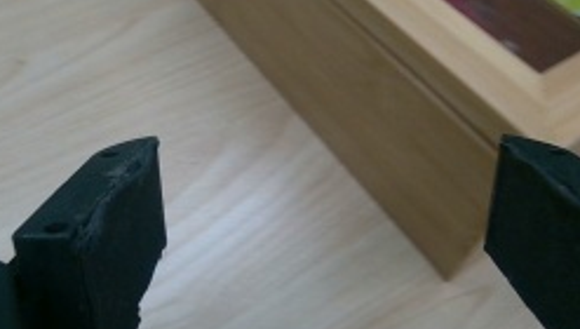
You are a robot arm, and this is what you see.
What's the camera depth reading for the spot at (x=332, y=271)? Its depth is about 211 mm.
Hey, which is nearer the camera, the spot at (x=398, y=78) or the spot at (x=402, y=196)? Should be the spot at (x=398, y=78).
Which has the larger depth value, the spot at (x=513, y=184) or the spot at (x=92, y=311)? The farther one is the spot at (x=513, y=184).
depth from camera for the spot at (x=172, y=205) Roughly 225 mm from the viewpoint.
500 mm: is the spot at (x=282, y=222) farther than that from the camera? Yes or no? no
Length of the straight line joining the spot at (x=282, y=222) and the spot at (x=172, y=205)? Around 49 mm.
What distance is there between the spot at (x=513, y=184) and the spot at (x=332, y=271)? ~124 mm
